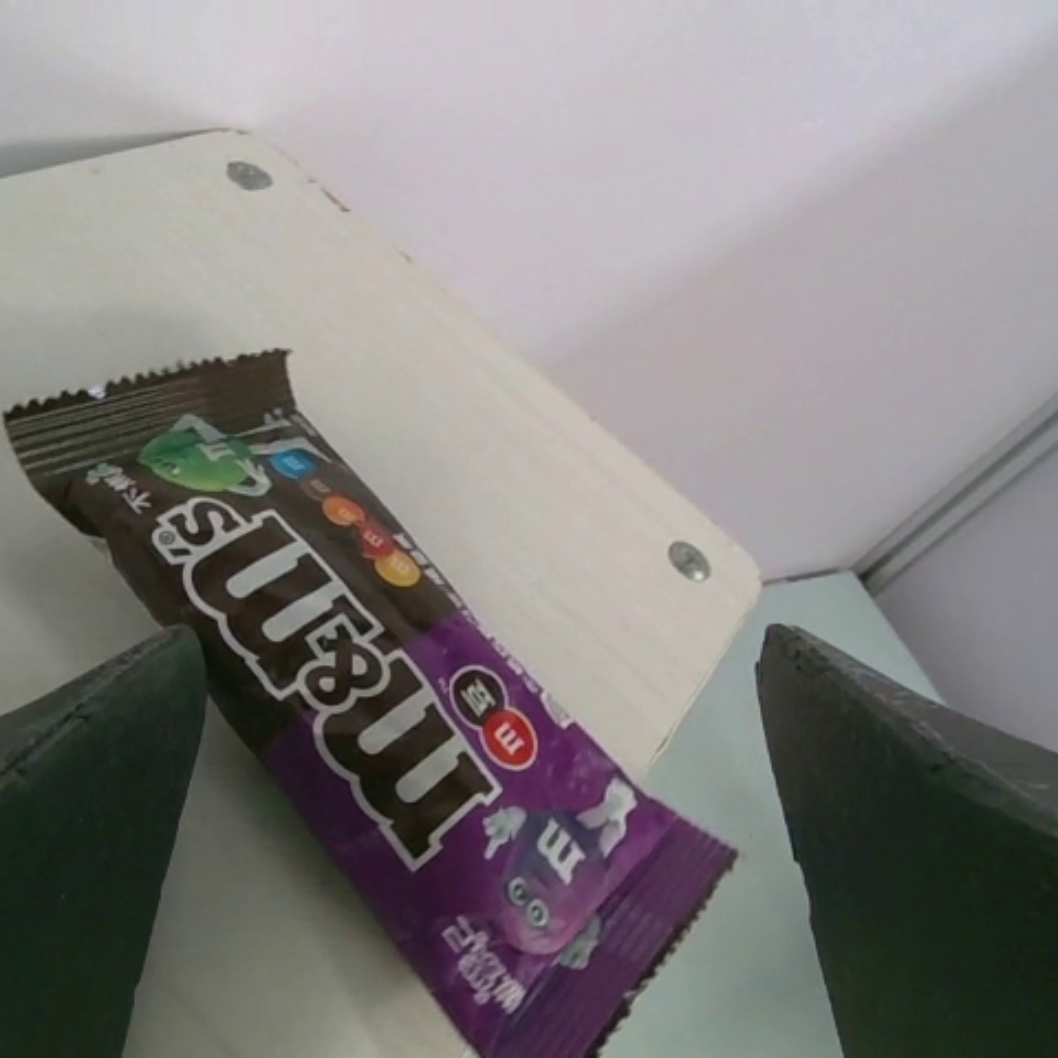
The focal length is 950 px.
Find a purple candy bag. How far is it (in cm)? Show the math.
Pixel: (344, 640)
Edge pixels: (100, 390), (636, 987)
Span in pixels = √((636 - 100)² + (987 - 390)²) = 802 px
Actual span ≈ 13.2 cm
Distance from the camera = focal length · actual span / span in pixels = 950 · 13.2 / 802 = 15.6 cm
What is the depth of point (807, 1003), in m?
0.59
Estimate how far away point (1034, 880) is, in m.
0.07
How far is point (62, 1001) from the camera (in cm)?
9.9
